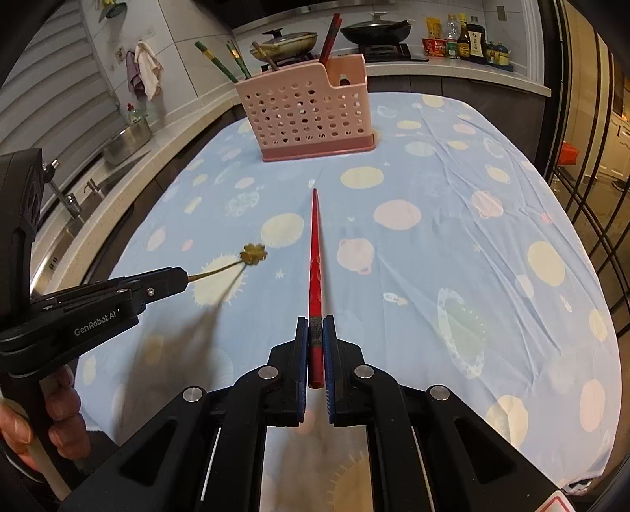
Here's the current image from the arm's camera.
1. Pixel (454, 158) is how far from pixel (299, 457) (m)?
0.377 m
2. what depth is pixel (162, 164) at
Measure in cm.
49.8 cm
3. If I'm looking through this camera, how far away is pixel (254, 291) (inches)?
8.6 in
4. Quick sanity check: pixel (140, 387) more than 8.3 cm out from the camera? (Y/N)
Y
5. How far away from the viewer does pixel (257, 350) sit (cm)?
18.2 cm
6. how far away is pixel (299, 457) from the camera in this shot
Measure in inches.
4.9 in
